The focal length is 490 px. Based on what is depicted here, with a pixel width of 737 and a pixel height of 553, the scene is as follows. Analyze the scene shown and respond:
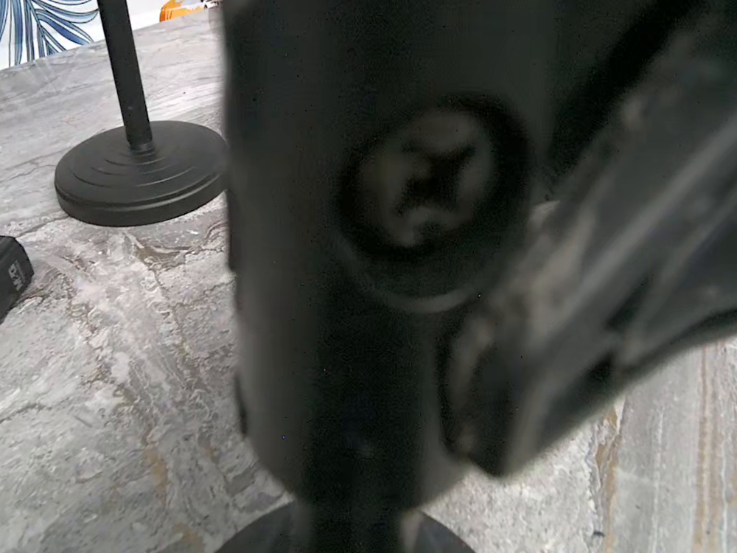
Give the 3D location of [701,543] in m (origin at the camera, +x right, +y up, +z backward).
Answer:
(0.112, -0.084, -0.171)

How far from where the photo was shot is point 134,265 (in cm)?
26.8

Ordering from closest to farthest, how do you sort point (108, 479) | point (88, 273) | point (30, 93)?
point (108, 479) < point (88, 273) < point (30, 93)

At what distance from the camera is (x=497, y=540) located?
0.554 feet

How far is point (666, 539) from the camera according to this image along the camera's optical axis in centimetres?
17.1

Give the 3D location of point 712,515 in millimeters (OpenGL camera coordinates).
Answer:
(120, -78, -178)

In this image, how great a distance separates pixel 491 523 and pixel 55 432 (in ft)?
0.549

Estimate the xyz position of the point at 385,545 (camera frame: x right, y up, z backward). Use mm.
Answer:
(2, -33, -65)

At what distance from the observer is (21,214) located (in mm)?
302

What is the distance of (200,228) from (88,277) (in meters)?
0.066

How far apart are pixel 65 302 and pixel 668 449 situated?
0.910ft

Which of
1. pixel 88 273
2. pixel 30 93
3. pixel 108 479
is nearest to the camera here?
pixel 108 479

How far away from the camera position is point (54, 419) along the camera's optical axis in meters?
0.196

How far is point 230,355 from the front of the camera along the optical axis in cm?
22.2

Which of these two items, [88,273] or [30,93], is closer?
[88,273]

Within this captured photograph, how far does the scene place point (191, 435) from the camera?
0.633 ft

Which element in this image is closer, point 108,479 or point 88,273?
point 108,479

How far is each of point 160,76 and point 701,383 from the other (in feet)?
1.626

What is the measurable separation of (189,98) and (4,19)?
26.4cm

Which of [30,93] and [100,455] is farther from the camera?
[30,93]

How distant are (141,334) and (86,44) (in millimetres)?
481

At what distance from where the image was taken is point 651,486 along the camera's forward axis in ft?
0.608

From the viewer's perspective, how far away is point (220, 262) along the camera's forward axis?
0.271 meters
